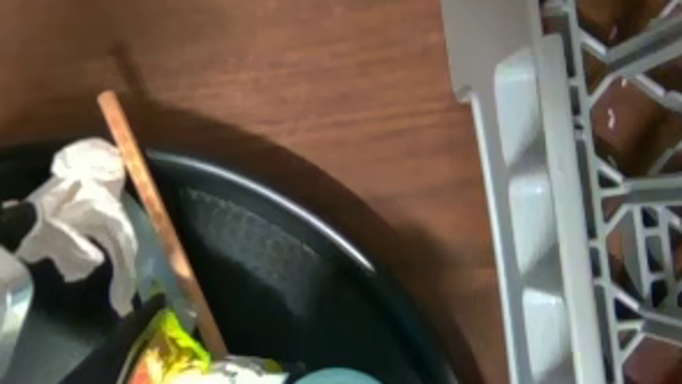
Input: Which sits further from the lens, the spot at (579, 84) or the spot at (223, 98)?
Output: the spot at (223, 98)
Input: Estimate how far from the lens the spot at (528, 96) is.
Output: approximately 27.4 centimeters
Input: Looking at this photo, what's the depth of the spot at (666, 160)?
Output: approximately 32.6 centimeters
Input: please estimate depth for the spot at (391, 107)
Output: approximately 34.0 centimeters
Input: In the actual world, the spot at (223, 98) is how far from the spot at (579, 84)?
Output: approximately 15.7 centimeters
